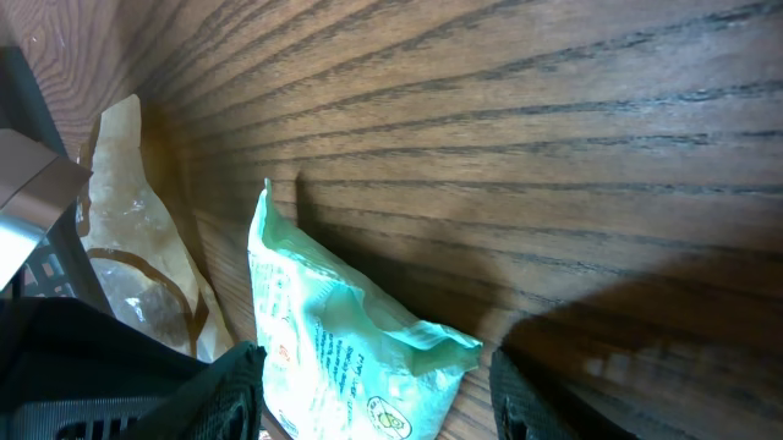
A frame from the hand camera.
From the wrist camera view, how far is the bag near <365, 367> from the fingertips? Answer: 12 millimetres
